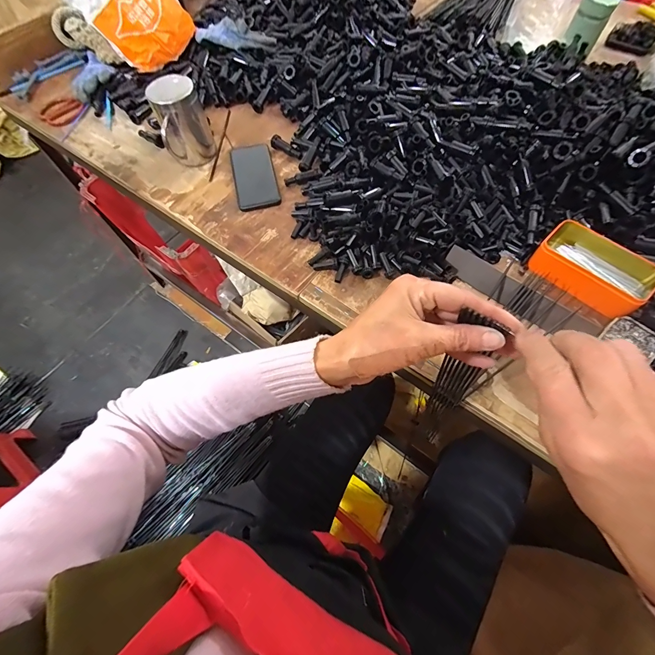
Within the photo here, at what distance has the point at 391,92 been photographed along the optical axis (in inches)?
24.50

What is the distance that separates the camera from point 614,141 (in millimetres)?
508

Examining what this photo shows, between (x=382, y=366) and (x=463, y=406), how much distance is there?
234mm

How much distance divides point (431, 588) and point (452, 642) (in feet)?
0.19

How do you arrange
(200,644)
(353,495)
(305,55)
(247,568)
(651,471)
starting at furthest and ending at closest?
(353,495)
(305,55)
(247,568)
(200,644)
(651,471)

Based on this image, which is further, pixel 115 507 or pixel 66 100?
pixel 66 100

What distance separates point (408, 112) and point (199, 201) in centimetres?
40.2

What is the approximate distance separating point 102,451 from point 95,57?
3.091ft

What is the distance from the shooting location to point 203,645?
200 mm

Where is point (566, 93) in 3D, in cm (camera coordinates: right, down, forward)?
(38.1, -37.2, 53.4)

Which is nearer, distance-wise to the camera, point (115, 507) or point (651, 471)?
point (651, 471)

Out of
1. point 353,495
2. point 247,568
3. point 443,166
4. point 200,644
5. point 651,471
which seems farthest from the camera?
point 353,495

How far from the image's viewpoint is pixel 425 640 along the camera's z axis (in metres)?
0.43

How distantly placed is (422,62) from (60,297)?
1499mm

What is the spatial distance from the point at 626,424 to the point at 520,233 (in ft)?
1.42

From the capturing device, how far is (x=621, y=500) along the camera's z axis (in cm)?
17.4

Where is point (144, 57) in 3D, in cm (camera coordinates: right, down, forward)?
(-38.8, -57.4, 71.9)

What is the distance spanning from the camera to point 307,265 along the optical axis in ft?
1.73

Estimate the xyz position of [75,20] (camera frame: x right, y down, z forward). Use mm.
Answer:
(-567, -691, 763)

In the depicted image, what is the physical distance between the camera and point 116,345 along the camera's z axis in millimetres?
1284

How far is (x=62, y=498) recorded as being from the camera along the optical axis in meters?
0.24

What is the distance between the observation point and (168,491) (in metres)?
0.97

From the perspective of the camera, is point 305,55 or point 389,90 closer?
point 389,90
